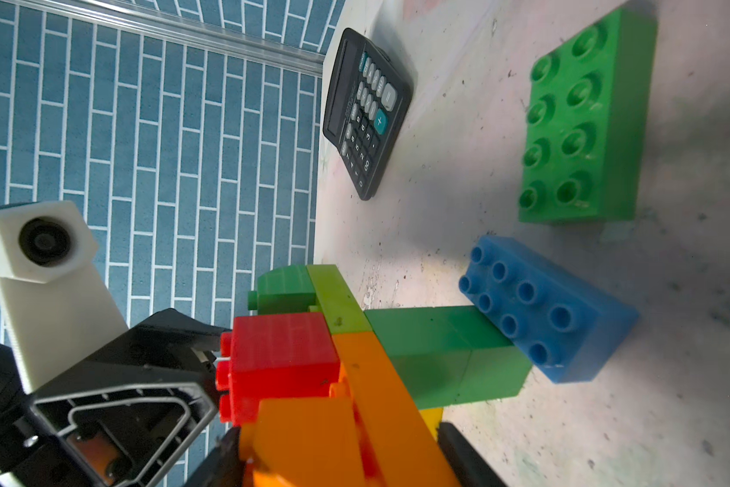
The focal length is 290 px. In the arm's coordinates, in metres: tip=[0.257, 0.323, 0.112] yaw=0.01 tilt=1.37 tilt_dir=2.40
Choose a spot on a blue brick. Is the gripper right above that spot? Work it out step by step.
Blue brick: pixel (565, 322)
Going straight down, the gripper lands at: (570, 421)
Gap right in the image ≈ 0.019 m
Gap up in the image ≈ 0.036 m
Image right, in the arm's axes = (cos(yaw), sin(yaw)) = (cos(0.01), sin(0.01)) = (1.000, 0.010)
Image up, in the arm's axes = (-sin(yaw), cos(yaw)) = (-0.010, 1.000)
Move = gap right · image right + gap up · image up = 0.019 · (1.000, 0.010) + 0.036 · (-0.010, 1.000) = (0.019, 0.036) m
Target = tip + move = (0.257, 0.323) + (0.019, 0.036) = (0.276, 0.359) m
Length of the move = √(0.019² + 0.036²) = 0.041 m
Lined up (within 0.02 m)? 0.041 ≥ 0.02, so no
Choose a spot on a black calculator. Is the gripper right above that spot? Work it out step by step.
Black calculator: pixel (369, 94)
Going straight down, the gripper lands at: (570, 421)
Gap right in the image ≈ -0.130 m
Gap up in the image ≈ 0.270 m
Image right, in the arm's axes = (cos(yaw), sin(yaw)) = (cos(0.01), sin(0.01)) = (1.000, 0.010)
Image up, in the arm's axes = (-sin(yaw), cos(yaw)) = (-0.010, 1.000)
Move = gap right · image right + gap up · image up = -0.130 · (1.000, 0.010) + 0.270 · (-0.010, 1.000) = (-0.133, 0.269) m
Target = tip + move = (0.257, 0.323) + (-0.133, 0.269) = (0.124, 0.592) m
Length of the move = √((-0.133)² + 0.269²) = 0.300 m
Lined up (within 0.02 m)? 0.300 ≥ 0.02, so no
